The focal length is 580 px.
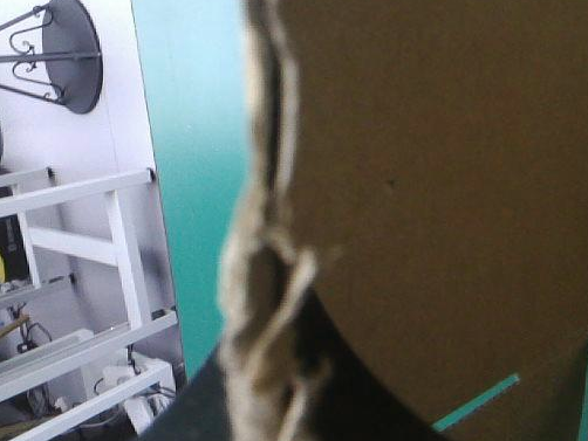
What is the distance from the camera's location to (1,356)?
303.9 centimetres

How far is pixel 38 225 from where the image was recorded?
2722 millimetres

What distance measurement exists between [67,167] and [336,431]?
97.52 inches

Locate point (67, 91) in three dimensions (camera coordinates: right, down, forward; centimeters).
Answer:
(-86.6, -49.3, 216.6)

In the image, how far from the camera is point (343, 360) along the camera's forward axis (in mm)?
89

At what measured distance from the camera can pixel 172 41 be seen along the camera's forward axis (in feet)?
1.578

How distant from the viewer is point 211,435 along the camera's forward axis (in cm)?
7.0

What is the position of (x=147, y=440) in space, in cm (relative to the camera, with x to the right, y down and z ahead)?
(-1.7, 2.6, 7.0)

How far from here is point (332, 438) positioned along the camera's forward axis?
0.069 meters

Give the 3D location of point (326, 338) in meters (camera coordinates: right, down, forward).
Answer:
(0.005, 0.019, 0.095)

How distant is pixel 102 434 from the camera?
2152mm

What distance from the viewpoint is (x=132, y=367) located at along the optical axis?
2226 millimetres

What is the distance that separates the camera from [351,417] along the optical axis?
0.075 m
